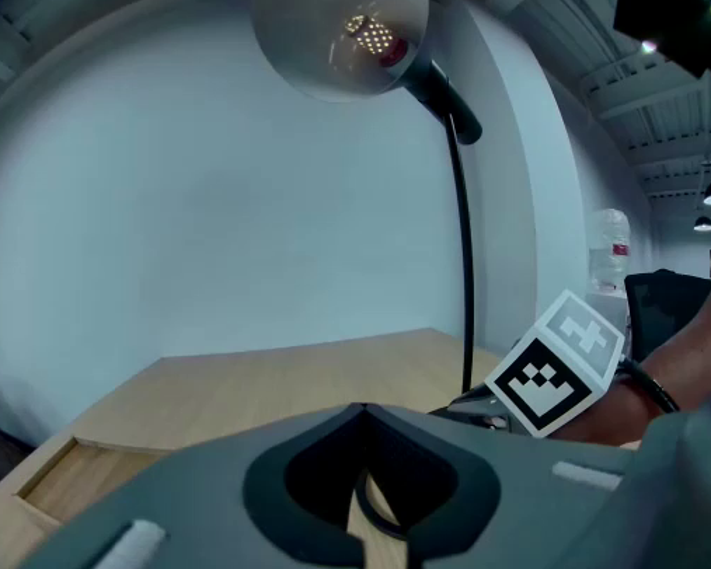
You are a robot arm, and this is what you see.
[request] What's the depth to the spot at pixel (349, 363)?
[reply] 0.521 m
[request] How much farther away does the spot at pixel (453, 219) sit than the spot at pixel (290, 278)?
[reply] 0.134 m
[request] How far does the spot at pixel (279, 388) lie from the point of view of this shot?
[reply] 0.411 m
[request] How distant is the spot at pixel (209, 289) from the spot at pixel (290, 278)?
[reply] 0.270 m
